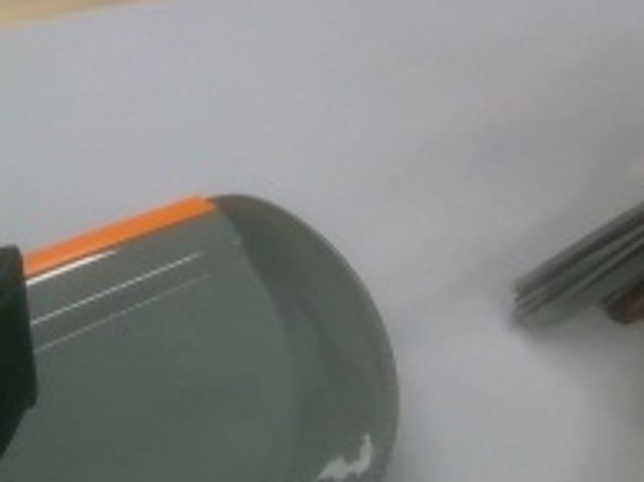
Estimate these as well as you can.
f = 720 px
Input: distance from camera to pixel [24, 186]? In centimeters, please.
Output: It's 27.0 cm away.
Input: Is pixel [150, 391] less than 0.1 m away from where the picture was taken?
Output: no
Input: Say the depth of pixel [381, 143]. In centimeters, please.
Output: I'd say 32.9 cm.
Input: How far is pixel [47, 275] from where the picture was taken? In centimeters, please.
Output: 22.9 cm from the camera.
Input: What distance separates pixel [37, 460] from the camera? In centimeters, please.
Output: It's about 18.2 cm away.
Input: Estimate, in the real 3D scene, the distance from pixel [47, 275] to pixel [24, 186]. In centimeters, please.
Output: About 5.9 cm.
